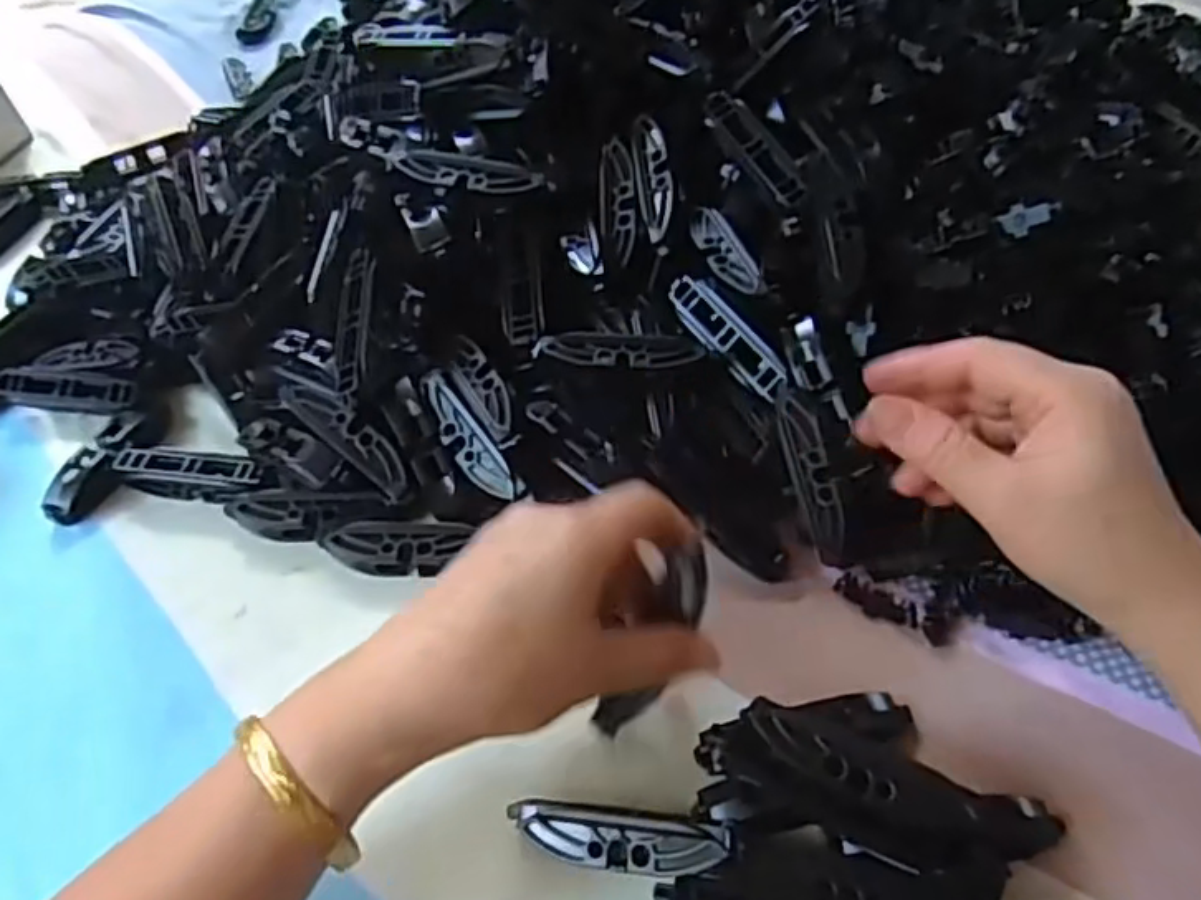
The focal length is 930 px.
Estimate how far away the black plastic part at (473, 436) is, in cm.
41.0
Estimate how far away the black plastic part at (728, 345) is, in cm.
42.1
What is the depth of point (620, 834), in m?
0.308
